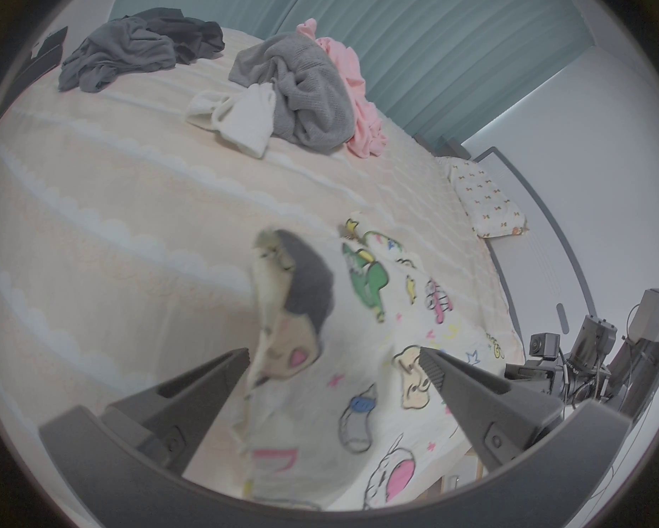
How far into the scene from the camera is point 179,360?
77mm

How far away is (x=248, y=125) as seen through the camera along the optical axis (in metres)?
0.14

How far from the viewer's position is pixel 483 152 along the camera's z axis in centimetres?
106.2

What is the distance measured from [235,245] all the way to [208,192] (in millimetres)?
53

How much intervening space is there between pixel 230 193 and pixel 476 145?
191.1 centimetres

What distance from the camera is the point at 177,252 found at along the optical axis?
98mm

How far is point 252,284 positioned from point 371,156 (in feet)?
1.20

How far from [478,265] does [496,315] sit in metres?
0.18

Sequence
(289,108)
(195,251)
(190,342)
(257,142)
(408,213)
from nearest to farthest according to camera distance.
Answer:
(190,342), (195,251), (257,142), (289,108), (408,213)

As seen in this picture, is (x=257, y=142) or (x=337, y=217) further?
(x=337, y=217)

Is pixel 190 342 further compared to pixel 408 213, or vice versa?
pixel 408 213

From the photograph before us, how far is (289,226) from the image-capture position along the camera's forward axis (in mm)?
161

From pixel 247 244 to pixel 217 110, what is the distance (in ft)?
0.47

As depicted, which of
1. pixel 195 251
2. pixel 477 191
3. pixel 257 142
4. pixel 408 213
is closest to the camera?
pixel 195 251

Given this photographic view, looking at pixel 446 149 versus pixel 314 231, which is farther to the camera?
pixel 446 149

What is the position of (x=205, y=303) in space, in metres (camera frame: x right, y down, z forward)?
(-0.075, 0.024, 0.098)

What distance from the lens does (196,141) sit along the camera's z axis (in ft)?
0.44

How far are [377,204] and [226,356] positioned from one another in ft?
0.84

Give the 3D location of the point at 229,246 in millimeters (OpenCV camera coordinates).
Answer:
(-70, -12, 121)

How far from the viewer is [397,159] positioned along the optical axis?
1.533ft

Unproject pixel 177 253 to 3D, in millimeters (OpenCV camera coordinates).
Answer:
(-97, -6, 98)

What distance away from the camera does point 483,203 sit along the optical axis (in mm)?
803

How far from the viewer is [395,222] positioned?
0.892 feet
